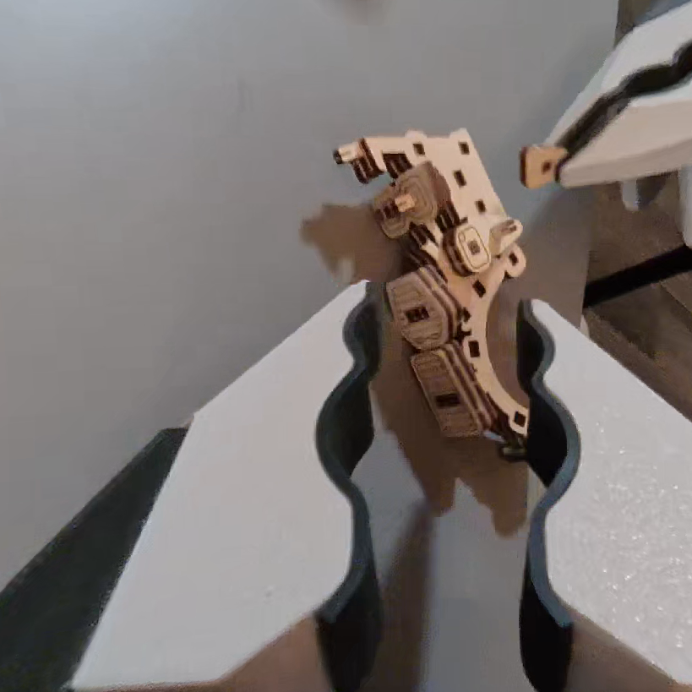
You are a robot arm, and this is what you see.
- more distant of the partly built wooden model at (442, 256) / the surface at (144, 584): The partly built wooden model at (442, 256).
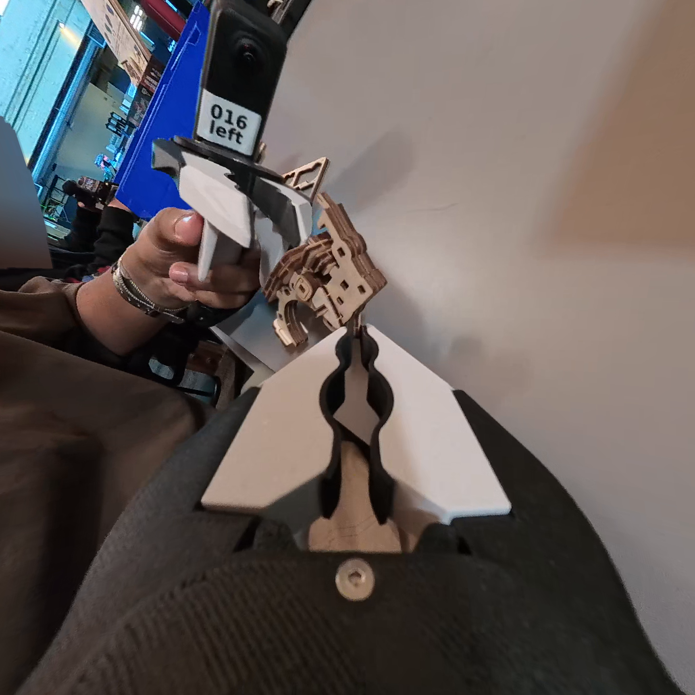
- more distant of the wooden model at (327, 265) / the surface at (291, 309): The surface at (291, 309).
